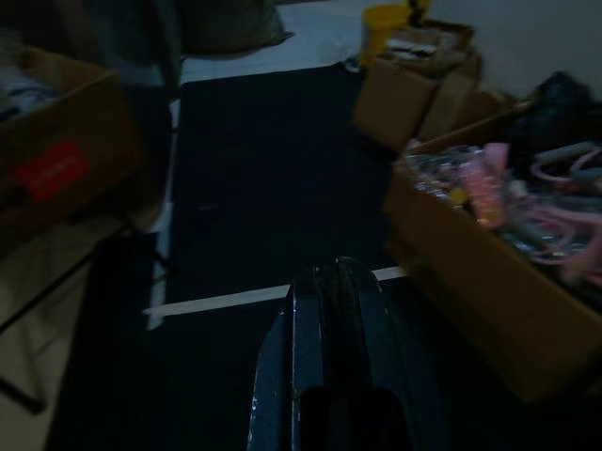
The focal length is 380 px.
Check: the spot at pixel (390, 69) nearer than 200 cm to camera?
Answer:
yes
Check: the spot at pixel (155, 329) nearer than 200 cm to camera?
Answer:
yes
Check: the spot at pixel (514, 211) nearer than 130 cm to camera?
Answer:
yes
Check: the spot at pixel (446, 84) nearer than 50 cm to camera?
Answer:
no
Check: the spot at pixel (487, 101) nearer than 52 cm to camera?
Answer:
no
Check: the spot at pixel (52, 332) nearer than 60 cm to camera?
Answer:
no
